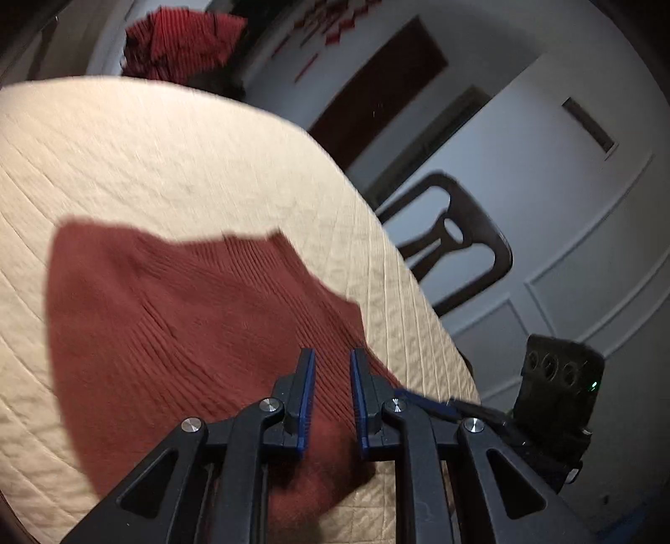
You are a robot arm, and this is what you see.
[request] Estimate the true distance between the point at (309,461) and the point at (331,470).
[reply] 1.7cm
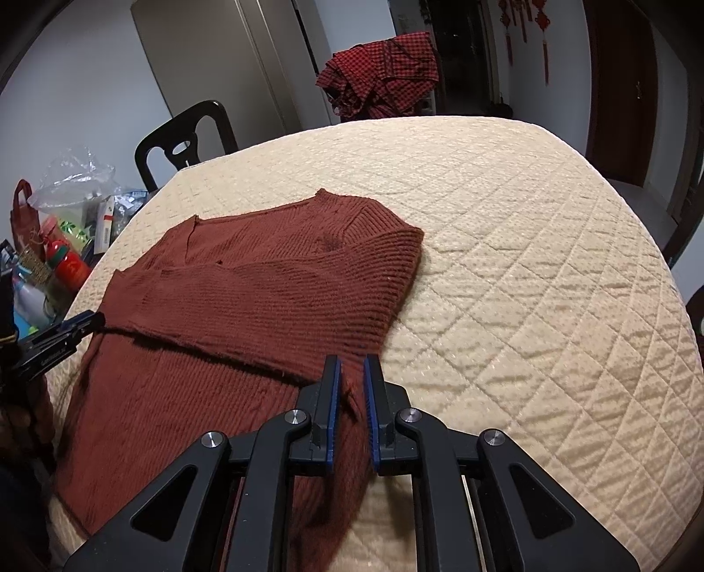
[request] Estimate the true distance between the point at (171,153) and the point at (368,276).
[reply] 92.3cm
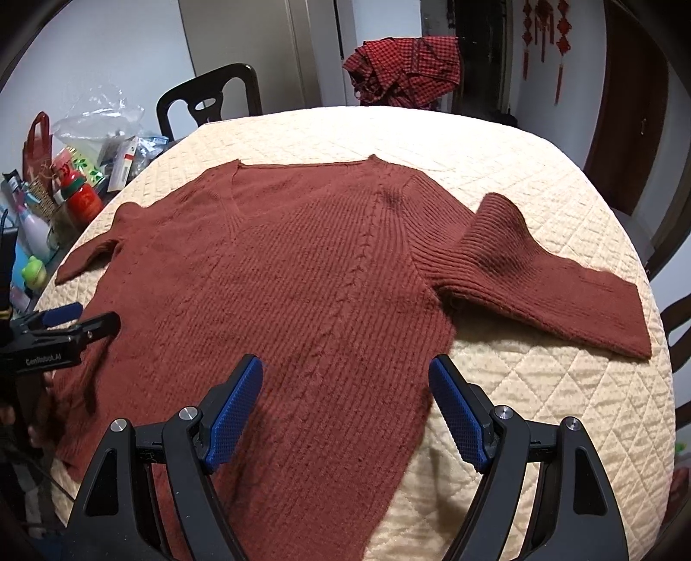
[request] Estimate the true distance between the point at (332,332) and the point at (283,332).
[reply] 2.8cm
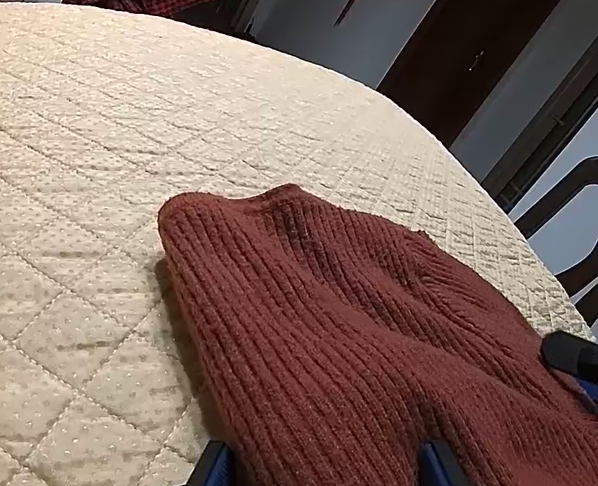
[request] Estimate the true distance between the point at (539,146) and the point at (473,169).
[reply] 51.6cm
